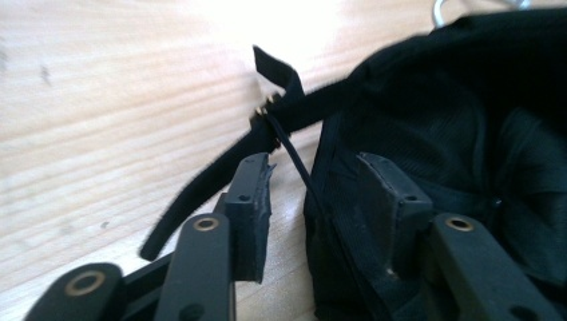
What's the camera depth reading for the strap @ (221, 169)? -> 122 mm.
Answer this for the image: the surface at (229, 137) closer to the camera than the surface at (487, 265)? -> No.
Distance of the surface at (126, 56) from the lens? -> 187 mm.
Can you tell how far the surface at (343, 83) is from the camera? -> 113 mm.
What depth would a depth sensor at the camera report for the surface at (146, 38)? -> 199 mm.
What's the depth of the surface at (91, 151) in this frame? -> 152 mm.
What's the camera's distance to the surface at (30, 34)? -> 184 mm.
